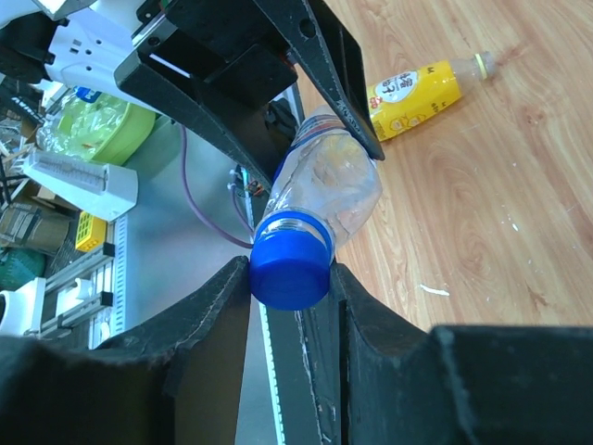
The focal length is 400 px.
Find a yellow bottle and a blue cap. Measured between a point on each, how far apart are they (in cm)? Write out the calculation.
Yellow bottle: pixel (411, 96), depth: about 47.1 cm
Blue cap: pixel (291, 255), depth: about 13.4 cm
Difference in the image plane: about 20.5 cm
Depth difference = 47.1 - 13.4 = 33.7 cm
Total distance = sqrt(difference in the image plane^2 + depth difference^2) = sqrt(20.5^2 + 33.7^2) = 39.4 cm
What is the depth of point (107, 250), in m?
0.843
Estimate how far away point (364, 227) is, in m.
0.514
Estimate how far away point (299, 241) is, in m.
0.139
